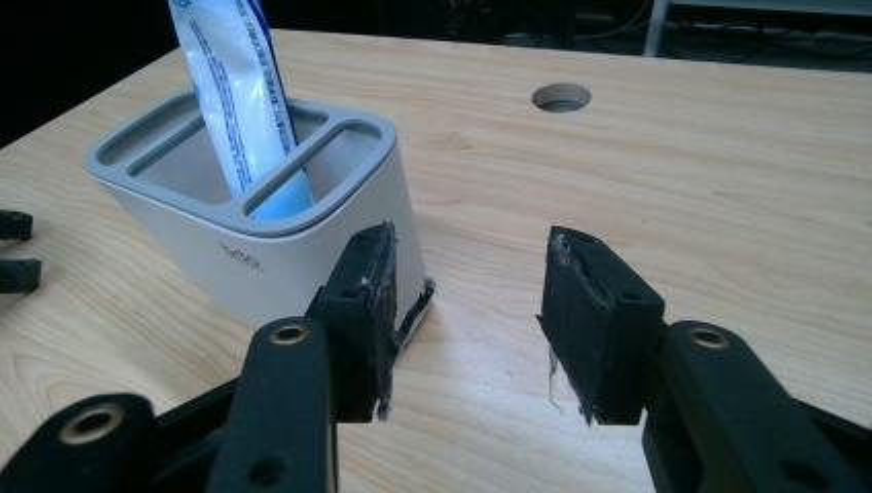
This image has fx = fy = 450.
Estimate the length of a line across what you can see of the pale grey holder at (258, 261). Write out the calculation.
Actual size ≈ 12.9 cm
Edges: (128, 210), (410, 210)
Size in pixels = 410 − 128 = 282 px
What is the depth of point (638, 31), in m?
1.728
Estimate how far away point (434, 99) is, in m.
0.411
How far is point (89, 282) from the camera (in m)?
0.319
